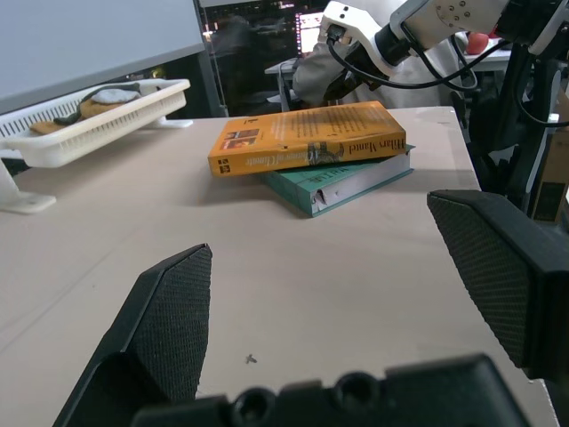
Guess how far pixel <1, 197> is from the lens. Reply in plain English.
0.468 m.
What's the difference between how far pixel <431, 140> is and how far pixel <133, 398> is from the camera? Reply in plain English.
The gap is 0.443 m.
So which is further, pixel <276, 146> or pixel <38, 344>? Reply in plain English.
I'd go with pixel <276, 146>.
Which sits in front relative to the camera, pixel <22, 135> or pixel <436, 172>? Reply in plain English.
It's pixel <436, 172>.
